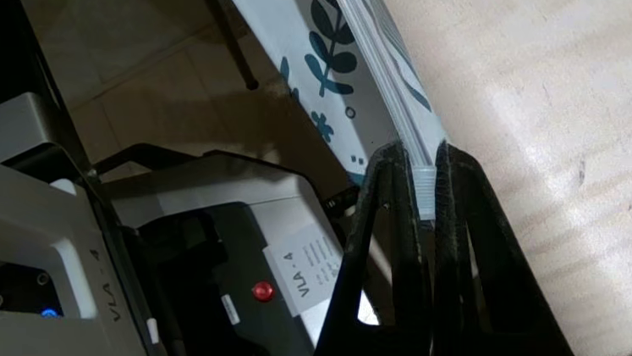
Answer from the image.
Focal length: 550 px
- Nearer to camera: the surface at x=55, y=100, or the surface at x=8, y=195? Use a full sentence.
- Of the surface at x=55, y=100 and the surface at x=8, y=195, the camera is closer to the surface at x=8, y=195.
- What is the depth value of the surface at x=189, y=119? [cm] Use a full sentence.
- The distance from the camera to the surface at x=189, y=119 is 116.4 centimeters.
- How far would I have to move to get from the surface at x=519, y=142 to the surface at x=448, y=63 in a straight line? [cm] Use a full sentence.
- Measured point to point, the surface at x=519, y=142 and the surface at x=448, y=63 are 4.7 centimeters apart.
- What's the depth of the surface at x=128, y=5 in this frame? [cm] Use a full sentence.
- Measured from the camera, the surface at x=128, y=5 is 127.1 centimeters away.
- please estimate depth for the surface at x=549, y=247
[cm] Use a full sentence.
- The distance between the lens and the surface at x=549, y=247 is 21.3 centimeters.
